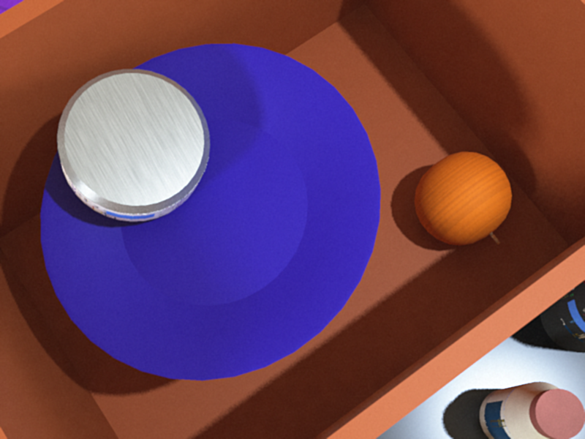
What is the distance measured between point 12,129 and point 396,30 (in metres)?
0.33

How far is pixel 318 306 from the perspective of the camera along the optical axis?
1.335 ft

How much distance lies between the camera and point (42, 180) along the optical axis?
56.0 cm

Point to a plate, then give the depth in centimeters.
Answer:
(234, 232), 44.0 centimeters

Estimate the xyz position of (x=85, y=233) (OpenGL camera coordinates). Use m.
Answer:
(-0.126, -0.009, -0.447)

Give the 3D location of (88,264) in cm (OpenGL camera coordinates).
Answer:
(-12.2, -2.7, -44.0)

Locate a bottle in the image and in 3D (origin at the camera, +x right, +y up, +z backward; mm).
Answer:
(531, 413), at (148, -119, -453)

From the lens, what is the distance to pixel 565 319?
1.734ft

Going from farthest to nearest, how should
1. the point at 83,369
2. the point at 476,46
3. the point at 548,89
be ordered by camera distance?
the point at 83,369
the point at 476,46
the point at 548,89

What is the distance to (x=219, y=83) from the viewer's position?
1.504 feet

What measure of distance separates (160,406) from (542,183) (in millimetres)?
339

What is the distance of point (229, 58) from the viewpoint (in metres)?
0.46

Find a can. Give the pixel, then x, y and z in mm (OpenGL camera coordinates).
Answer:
(133, 144), at (-89, 42, -413)

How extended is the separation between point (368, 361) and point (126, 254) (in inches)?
8.56

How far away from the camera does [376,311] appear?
0.58 m

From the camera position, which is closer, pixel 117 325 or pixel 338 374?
pixel 117 325

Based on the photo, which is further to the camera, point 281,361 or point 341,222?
point 281,361

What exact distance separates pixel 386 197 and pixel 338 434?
0.29m

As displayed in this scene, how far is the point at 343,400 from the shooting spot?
1.832 ft

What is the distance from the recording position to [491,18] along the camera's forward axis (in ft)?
1.62
